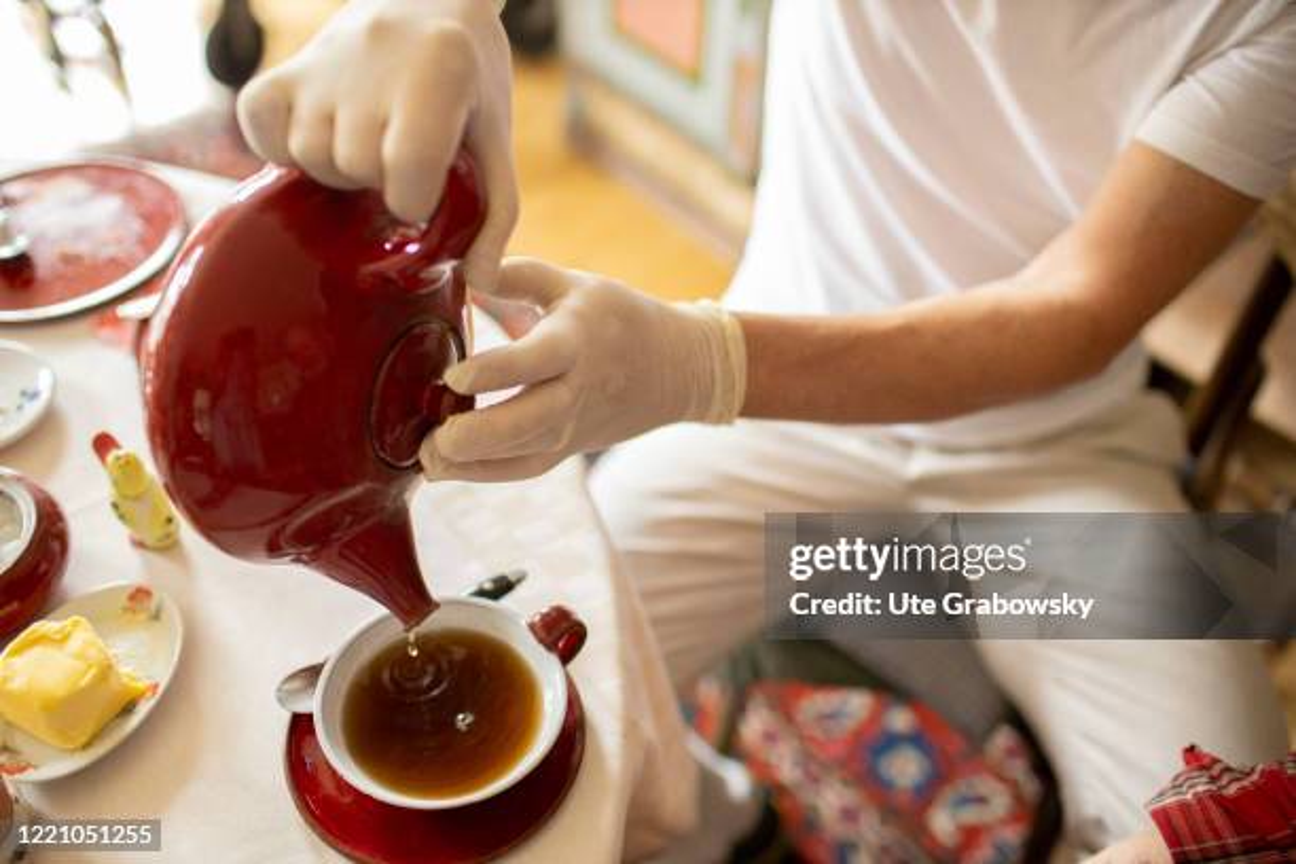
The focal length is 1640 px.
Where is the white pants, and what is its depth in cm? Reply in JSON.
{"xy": [877, 471], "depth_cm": 104.3}
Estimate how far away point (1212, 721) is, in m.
0.896
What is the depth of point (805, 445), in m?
1.051
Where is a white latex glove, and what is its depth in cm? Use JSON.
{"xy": [585, 378], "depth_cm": 78.7}
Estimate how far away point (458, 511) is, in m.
0.821
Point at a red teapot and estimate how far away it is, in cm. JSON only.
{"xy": [312, 375], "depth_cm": 63.8}
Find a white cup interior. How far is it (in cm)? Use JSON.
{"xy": [437, 621], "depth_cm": 74.7}
